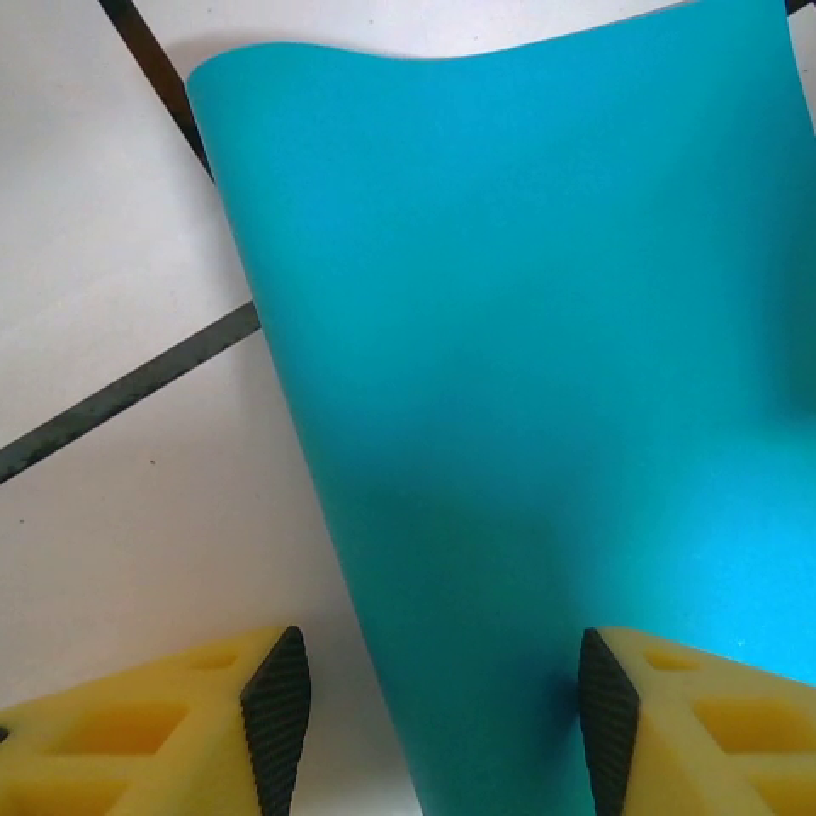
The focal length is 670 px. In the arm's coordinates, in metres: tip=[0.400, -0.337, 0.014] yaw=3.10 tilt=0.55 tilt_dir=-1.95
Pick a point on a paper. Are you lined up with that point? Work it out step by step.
Paper: at (572, 340)
Spot straight below the gripper: (442, 656)
Offset right in the picture ≈ 0.019 m
Offset up in the picture ≈ 0.045 m
Picture right, in the arm's axes = (cos(yaw), sin(yaw)) = (cos(3.10), sin(3.10)) = (-0.999, 0.042)
Picture up, in the arm's axes = (-sin(yaw), cos(yaw)) = (-0.042, -0.999)
Move = offset right · picture right + offset up · picture up = 0.019 · (-0.999, 0.042) + 0.045 · (-0.042, -0.999) = (-0.021, -0.044) m
New position = tip + move = (0.400, -0.337) + (-0.021, -0.044) = (0.379, -0.381) m
Length of the move = √((-0.021)² + (-0.044)²) = 0.049 m
Lined up (within 0.02 m)? 0.049 ≥ 0.02, so no
